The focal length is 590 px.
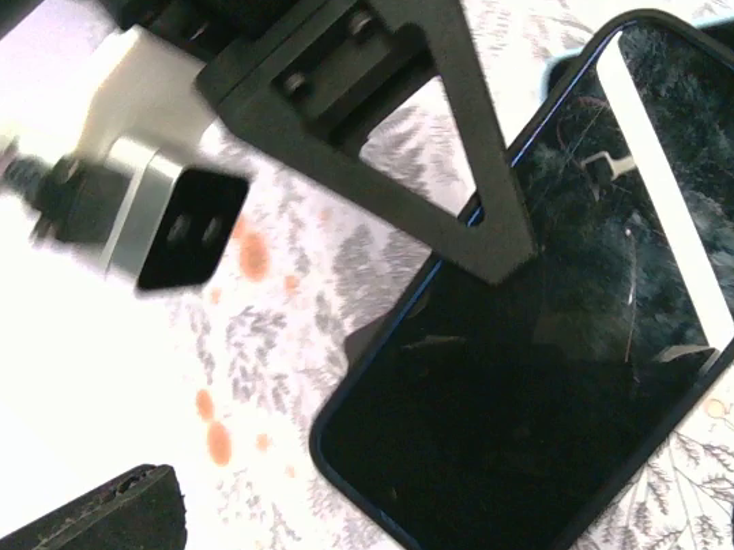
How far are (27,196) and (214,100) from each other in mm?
57

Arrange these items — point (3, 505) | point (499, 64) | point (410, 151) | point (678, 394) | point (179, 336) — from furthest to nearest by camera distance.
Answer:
1. point (179, 336)
2. point (3, 505)
3. point (410, 151)
4. point (499, 64)
5. point (678, 394)

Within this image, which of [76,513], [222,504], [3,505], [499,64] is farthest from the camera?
[222,504]

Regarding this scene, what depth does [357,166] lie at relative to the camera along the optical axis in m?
0.145

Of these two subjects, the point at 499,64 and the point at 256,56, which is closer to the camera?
the point at 256,56

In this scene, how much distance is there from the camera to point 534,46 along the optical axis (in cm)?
32.2

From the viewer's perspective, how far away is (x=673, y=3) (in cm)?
26.7

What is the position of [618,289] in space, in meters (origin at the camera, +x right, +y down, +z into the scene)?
(0.062, 0.003, 0.138)

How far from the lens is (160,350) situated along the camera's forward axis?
0.601m

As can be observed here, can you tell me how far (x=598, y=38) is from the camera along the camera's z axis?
0.456ft

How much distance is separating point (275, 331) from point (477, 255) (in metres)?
0.367

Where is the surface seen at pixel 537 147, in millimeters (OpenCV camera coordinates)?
(43, -32, 144)

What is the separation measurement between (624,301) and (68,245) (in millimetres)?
145

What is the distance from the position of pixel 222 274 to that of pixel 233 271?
1.7 cm

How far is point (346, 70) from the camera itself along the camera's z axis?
0.472ft

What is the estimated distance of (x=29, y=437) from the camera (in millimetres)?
500

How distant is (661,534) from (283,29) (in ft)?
0.941

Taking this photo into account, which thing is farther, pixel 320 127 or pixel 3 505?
pixel 3 505

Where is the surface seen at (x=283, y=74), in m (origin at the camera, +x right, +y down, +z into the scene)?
(-0.019, -0.046, 0.141)

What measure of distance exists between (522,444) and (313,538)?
370 mm

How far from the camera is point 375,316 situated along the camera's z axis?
0.415m

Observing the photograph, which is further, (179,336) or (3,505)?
(179,336)

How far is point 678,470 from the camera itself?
271 mm
